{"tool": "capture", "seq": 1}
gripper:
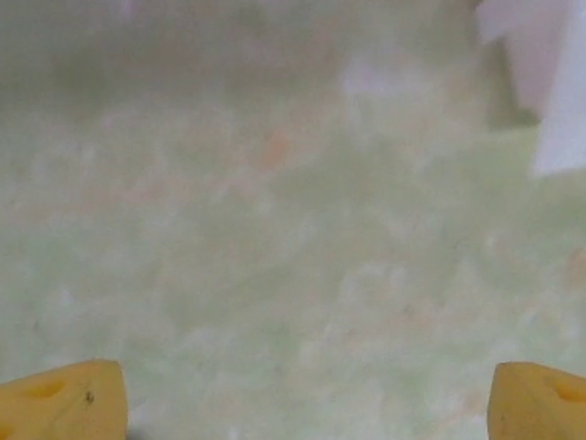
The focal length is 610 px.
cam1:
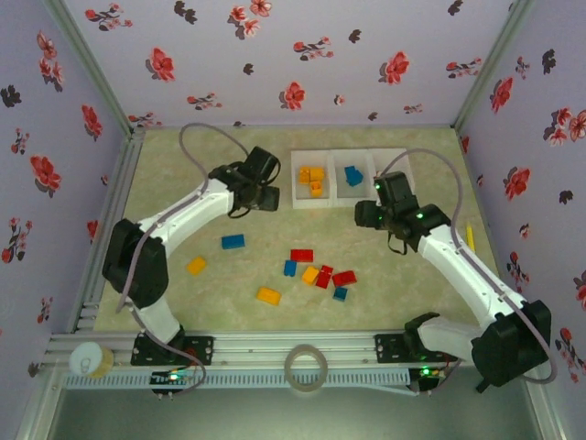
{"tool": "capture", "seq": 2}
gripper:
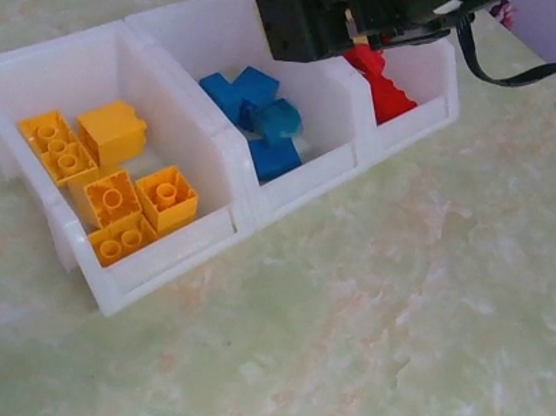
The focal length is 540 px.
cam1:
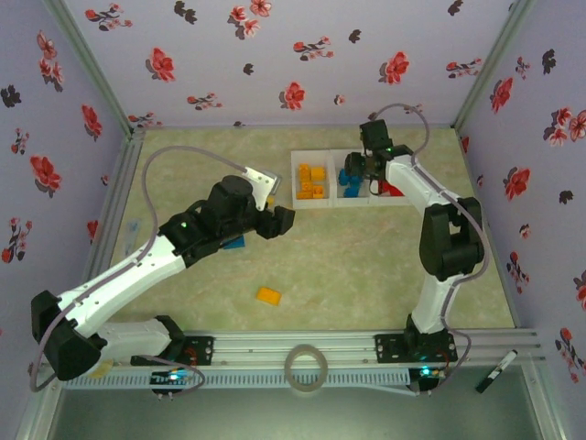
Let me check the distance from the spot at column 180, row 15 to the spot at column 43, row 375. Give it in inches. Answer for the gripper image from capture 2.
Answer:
around 11.1 inches
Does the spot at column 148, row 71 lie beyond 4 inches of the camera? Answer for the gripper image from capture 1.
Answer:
yes
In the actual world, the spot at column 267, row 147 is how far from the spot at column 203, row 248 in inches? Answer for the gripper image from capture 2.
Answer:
around 4.8 inches
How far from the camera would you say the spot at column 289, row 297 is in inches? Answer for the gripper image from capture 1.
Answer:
around 8.9 inches
